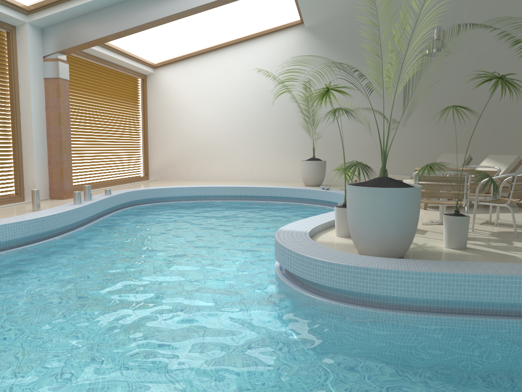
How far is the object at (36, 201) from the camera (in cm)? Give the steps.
Edge pixels: (35, 189), (36, 211)
Actual span ≈ 33.4 cm
Span in pixels = sqrt((36 - 35)^2 + (211 - 189)^2) = 22 px
Focal length ≈ 450 px
Distance from the camera = focal length * actual span / span in pixels = 450 * 33.4 / 22 = 683.2 cm
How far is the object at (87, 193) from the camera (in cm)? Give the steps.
Edge pixels: (87, 185), (88, 200)
Actual span ≈ 26.1 cm
Span in pixels = sqrt((88 - 87)^2 + (200 - 185)^2) = 15 px
Distance from the camera = focal length * actual span / span in pixels = 450 * 26.1 / 15 = 783.0 cm
